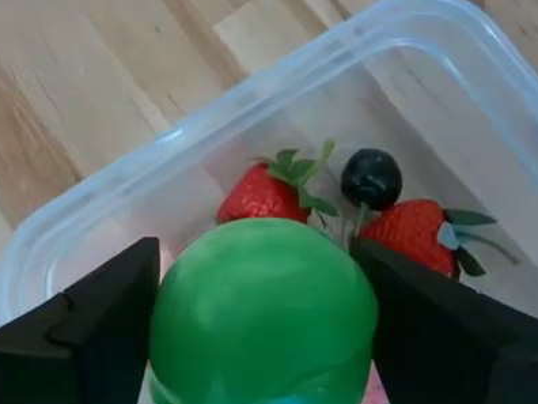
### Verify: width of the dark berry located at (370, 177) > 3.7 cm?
no

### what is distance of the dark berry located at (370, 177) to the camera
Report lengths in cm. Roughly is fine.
around 17 cm

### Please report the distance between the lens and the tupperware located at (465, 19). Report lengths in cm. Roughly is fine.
around 20 cm

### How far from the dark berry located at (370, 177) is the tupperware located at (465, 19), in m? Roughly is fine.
around 0.10 m

